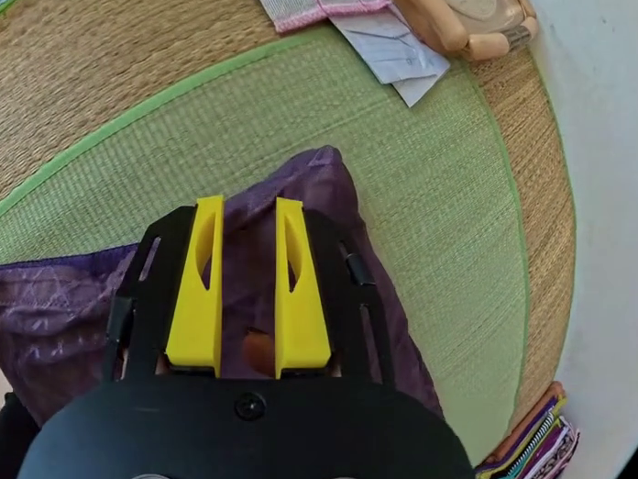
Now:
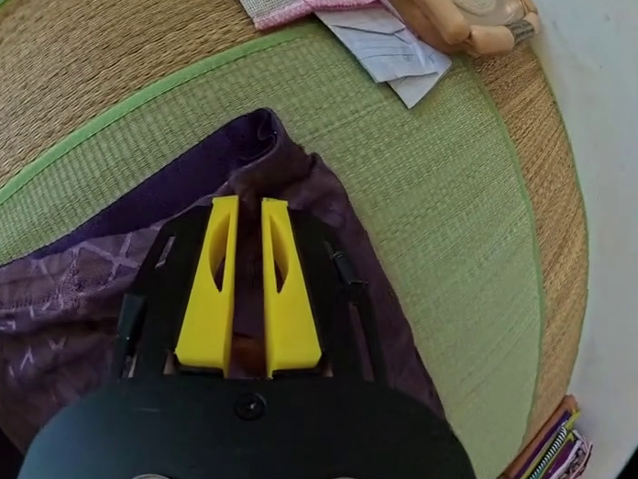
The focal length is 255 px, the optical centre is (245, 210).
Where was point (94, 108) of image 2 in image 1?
[128, 100]
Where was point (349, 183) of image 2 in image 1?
[355, 172]
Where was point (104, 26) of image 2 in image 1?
[132, 21]
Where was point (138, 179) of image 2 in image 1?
[172, 165]
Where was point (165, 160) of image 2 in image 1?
[197, 149]
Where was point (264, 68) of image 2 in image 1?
[284, 68]
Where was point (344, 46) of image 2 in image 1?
[354, 49]
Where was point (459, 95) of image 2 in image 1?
[455, 95]
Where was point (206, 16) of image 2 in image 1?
[231, 17]
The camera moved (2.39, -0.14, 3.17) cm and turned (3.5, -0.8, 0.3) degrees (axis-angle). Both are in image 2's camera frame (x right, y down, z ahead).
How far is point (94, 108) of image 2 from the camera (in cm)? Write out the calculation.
Match in image 1: (128, 100)
Lens distortion: too large to triangulate
Depth ≈ 19.5 cm
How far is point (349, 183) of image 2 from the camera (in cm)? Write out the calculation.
Match in image 1: (355, 172)
Lens distortion: small
With the camera's turn undone = (355, 172) rotated by (-3.5, 0.8, -0.3) degrees = (358, 187)
Shift in x = 358 - 349 = 9 px, too small to triangulate
Depth ≈ 20.9 cm
